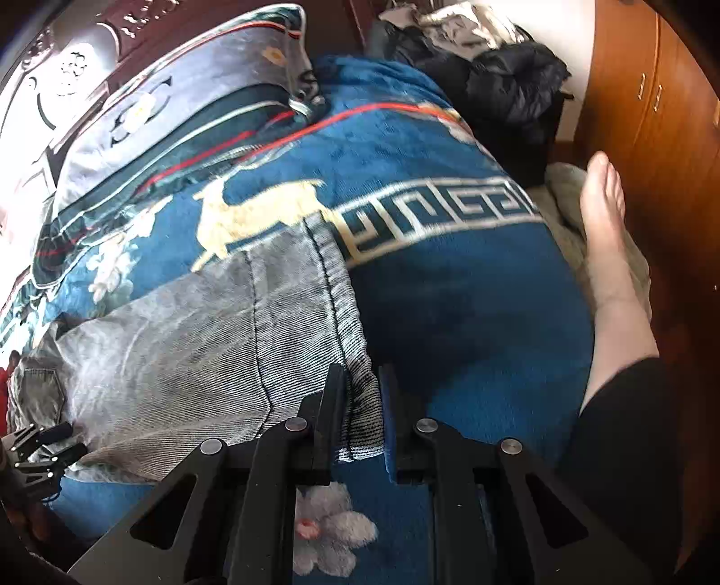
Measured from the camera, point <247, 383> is 14.9 cm away.
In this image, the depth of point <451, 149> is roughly 26.2 cm.
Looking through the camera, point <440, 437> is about 7.0 cm away.
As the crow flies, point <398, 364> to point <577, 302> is 16.4 cm.
